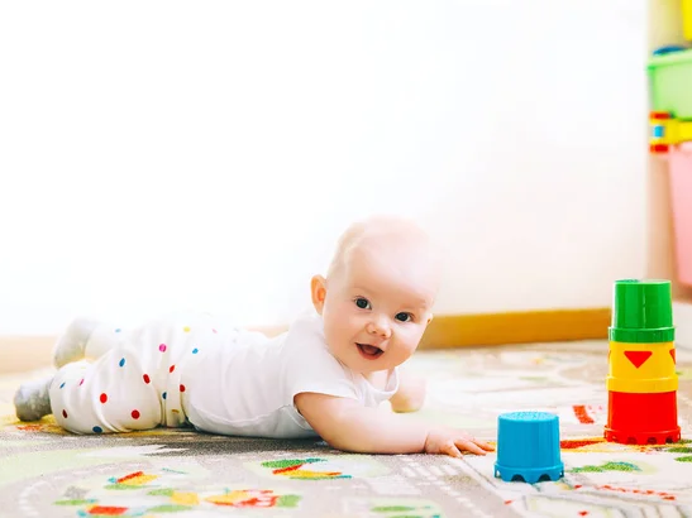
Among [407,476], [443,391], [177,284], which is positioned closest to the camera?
[407,476]

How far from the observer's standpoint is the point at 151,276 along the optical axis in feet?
6.72

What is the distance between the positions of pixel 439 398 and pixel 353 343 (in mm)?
436

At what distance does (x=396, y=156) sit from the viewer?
217 centimetres

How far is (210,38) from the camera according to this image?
2.05m

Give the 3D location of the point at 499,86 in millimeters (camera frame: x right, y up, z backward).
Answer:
(305, 344, -2232)

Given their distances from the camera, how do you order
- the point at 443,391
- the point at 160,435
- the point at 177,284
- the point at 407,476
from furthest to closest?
the point at 177,284 → the point at 443,391 → the point at 160,435 → the point at 407,476

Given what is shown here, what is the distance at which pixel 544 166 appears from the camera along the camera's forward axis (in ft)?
7.46

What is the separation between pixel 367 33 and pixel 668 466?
1203 millimetres

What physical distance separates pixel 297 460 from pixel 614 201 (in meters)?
1.31

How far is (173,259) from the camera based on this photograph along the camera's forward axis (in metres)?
2.06

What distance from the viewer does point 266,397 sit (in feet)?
4.36

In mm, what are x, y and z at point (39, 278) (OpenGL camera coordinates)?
(-542, -35, -1986)

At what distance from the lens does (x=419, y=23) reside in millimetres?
2164

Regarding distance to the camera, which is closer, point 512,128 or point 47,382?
point 47,382

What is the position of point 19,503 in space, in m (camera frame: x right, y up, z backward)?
(-0.30, -0.23, -1.04)

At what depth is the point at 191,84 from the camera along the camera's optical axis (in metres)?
2.04

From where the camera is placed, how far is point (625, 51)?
2305 mm

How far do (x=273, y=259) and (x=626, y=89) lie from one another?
0.82 m

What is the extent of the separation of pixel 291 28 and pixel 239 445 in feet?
3.34

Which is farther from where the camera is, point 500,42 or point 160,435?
point 500,42

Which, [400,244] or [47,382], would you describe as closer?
[400,244]

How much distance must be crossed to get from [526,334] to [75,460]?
1239 millimetres
